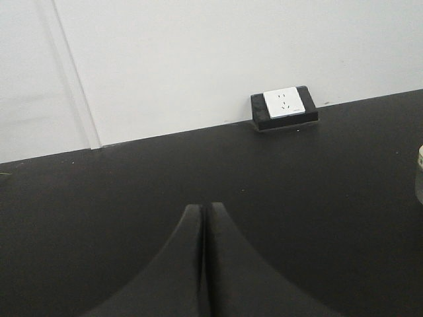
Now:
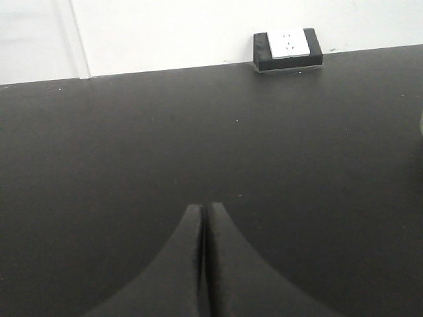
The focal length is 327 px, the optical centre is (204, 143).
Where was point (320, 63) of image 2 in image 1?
[316, 119]
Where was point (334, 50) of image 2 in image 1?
[328, 103]
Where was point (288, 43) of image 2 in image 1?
[284, 103]
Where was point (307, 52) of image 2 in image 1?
[302, 110]
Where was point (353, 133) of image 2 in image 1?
[353, 198]
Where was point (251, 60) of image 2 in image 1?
[250, 118]
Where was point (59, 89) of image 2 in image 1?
[73, 162]
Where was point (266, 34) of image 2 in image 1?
[262, 95]
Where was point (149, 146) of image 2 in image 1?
[160, 224]
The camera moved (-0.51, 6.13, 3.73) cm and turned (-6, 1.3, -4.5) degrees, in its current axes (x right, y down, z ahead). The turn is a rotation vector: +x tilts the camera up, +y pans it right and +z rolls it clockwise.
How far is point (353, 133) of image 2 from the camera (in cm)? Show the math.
In image 1: (353, 198)
Lens distortion: small
With the camera's turn undone = (353, 198) rotated by (6, -1.3, 4.5) degrees = (339, 174)
Parallax in y = 174 - 133 = 41 px
Pixels from centre = 174 - 143 = 31 px
Depth = (focal length × move down - pixels from centre × move ahead) / parallax = (327 × 6.13 - 31 × 3.73) / 41 = (2004.51 - 115.63) / 41 = 1888.88 / 41 = 46.1 cm
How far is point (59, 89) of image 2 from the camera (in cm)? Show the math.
In image 1: (73, 162)
Lens distortion: small
With the camera's turn undone = (73, 162) rotated by (6, -1.3, 4.5) degrees = (64, 117)
Parallax in y = 117 - 89 = 28 px
Pixels from centre = 117 - 143 = -26 px
Depth = (focal length × move down - pixels from centre × move ahead) / parallax = (327 × 6.13 - (-26) × 3.73) / 28 = (2004.51 - (-96.98)) / 28 = 2101.49 / 28 = 75.1 cm
